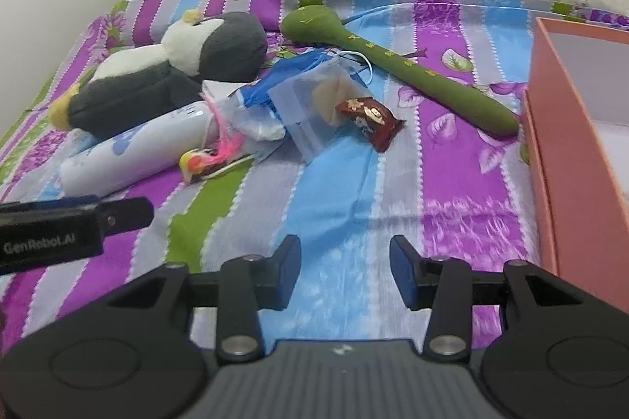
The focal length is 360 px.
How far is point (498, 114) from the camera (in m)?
0.341
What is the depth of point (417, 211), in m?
0.279
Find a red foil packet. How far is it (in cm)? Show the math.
Pixel: (374, 120)
Endpoints: (352, 98), (392, 138)
Apparent span = sqrt((392 - 352)^2 + (138 - 98)^2) = 57 px
True span: about 5.9 cm
Distance = focal length * true span / apparent span = 360 * 5.9 / 57 = 37.3 cm
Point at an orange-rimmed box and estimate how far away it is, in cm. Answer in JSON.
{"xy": [621, 109], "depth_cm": 31.5}
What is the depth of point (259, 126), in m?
0.340
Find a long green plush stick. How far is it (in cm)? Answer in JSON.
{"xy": [313, 23], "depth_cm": 54.3}
